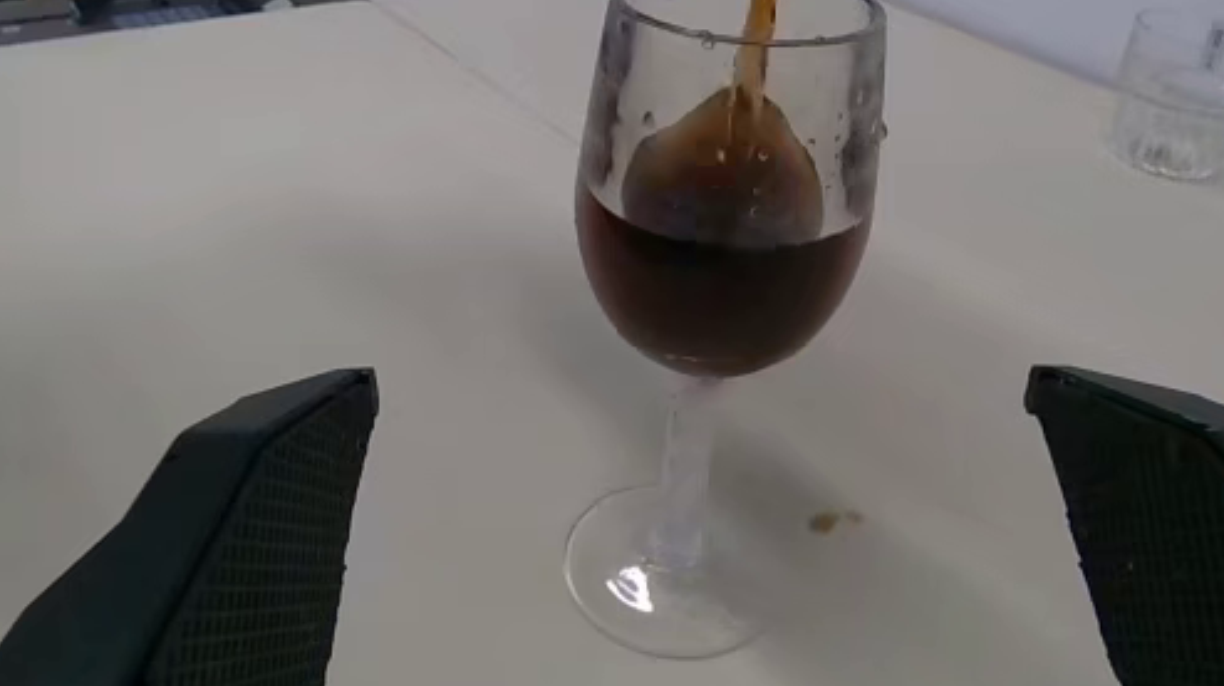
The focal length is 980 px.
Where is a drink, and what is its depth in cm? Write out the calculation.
Position in the image: (719, 310)
Edges: (588, 275), (839, 303)
Span in pixels = √((839 − 588)² + (303 − 275)²) = 253 px
Physical span ≈ 5.9 cm
Depth = focal length × physical span ÷ span in pixels = 980 × 5.9 ÷ 253 = 22.9 cm
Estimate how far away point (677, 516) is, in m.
0.288
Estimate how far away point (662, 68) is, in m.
0.195
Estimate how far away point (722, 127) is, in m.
0.197
